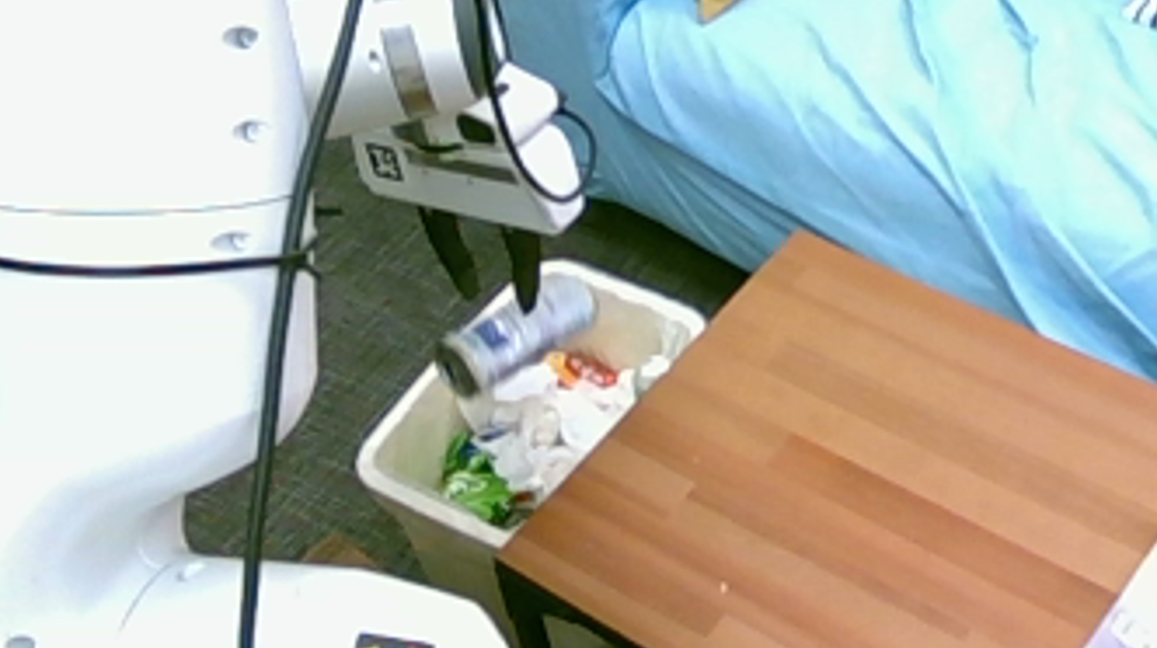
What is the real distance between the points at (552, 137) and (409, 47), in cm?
16.6
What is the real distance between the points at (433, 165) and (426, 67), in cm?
19.3
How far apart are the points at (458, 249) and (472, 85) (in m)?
0.255
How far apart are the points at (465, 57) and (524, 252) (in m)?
0.245
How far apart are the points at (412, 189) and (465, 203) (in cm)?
5.3
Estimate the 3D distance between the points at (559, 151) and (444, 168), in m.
0.100
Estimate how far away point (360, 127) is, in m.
0.902
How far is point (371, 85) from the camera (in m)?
0.880
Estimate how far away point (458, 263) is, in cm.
113.5
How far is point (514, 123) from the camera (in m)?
0.990
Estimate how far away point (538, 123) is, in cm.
100.8
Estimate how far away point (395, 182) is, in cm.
110.1
